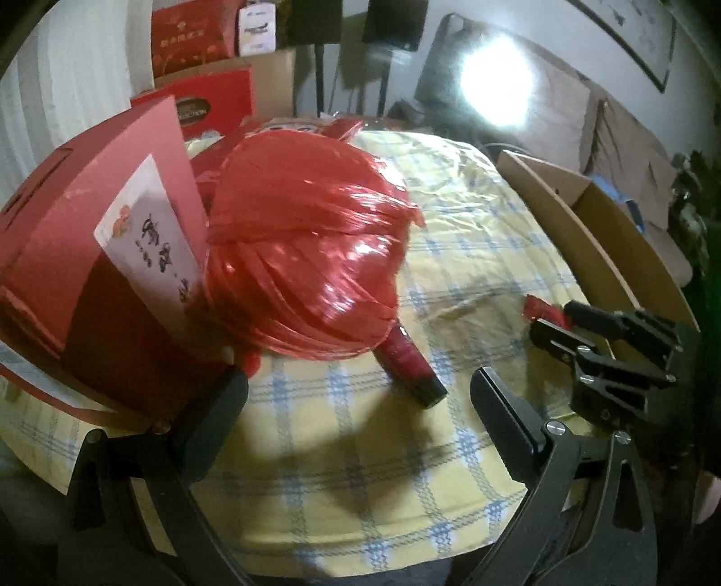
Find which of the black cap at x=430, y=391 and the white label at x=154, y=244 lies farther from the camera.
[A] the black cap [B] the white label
A

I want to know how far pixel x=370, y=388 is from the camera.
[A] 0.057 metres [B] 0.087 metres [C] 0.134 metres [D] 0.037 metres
C

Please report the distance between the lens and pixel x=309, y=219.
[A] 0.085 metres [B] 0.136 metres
A

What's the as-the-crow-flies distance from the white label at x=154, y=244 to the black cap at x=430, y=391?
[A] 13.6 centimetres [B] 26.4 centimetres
A

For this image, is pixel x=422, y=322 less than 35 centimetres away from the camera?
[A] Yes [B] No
A

